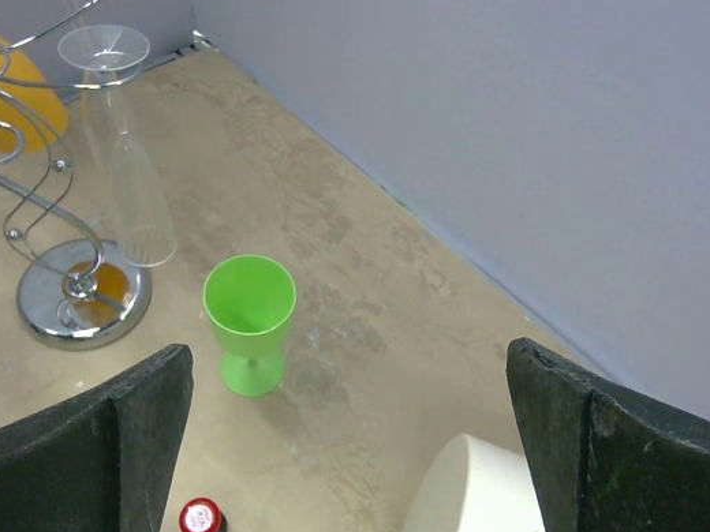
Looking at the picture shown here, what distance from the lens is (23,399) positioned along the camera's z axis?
559mm

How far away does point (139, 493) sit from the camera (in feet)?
0.364

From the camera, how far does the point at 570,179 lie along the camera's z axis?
0.599m

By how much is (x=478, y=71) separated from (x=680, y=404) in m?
0.470

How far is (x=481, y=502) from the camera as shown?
331 mm

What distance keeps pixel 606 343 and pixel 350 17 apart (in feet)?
1.746

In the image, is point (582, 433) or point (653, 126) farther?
point (653, 126)

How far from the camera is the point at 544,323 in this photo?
0.714m

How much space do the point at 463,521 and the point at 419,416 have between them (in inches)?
11.60

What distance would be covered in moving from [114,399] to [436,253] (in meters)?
0.674

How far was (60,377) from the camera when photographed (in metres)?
0.577

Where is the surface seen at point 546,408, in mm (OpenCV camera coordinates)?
(43, 32, 119)

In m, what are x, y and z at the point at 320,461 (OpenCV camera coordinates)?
(-0.038, 0.211, 0.568)

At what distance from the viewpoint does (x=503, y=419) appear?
24.69 inches

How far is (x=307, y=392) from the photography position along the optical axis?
612mm

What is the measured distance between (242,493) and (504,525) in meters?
0.308

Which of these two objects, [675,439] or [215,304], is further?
[215,304]

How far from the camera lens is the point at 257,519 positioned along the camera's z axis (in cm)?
52.7

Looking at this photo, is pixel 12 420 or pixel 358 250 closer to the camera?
pixel 12 420

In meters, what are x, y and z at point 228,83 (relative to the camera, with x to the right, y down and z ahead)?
(-0.208, -0.300, 0.894)

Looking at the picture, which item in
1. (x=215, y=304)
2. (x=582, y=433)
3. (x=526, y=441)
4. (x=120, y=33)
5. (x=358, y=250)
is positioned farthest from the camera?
(x=358, y=250)

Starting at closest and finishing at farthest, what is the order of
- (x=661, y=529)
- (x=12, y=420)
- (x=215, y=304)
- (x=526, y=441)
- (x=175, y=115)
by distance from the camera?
(x=661, y=529) → (x=526, y=441) → (x=215, y=304) → (x=12, y=420) → (x=175, y=115)

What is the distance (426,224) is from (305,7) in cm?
34.4
